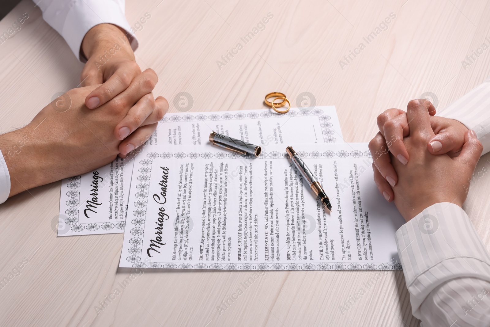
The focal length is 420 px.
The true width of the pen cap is 1.4 cm.
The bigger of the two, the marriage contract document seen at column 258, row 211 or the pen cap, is the marriage contract document.
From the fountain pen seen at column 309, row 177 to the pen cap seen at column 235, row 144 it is 9.4 cm.
